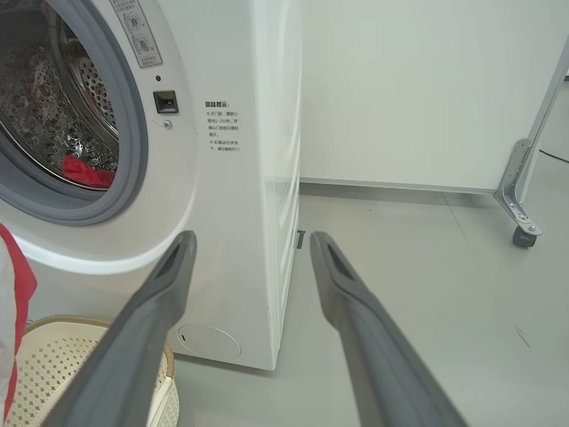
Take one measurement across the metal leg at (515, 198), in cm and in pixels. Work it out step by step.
True span ≈ 23.4 cm
Opposite edges: (511, 154), (521, 246)
Apparent span = √((521 - 511)² + (246 - 154)²) = 93 px
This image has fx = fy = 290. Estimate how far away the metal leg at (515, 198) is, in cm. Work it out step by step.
Distance = focal length × true span / apparent span = 290 × 23.4 / 93 = 73.0 cm
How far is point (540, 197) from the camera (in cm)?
85.5
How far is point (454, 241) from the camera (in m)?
0.739
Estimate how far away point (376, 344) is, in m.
0.068
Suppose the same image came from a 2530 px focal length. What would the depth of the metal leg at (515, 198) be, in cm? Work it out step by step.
Distance = focal length × true span / apparent span = 2530 × 23.4 / 93 = 636.6 cm
